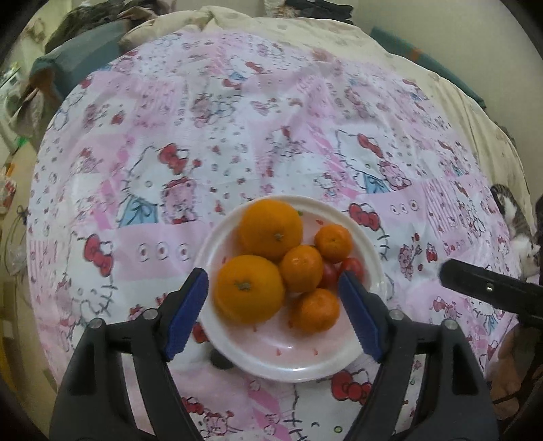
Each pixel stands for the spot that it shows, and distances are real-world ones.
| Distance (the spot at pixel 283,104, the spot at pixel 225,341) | 37.1 cm |
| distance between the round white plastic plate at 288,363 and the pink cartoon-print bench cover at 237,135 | 28.4 cm |
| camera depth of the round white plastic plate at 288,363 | 15.7 cm |
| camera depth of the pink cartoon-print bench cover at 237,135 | 27.8 cm |
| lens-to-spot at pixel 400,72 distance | 63.1 cm |
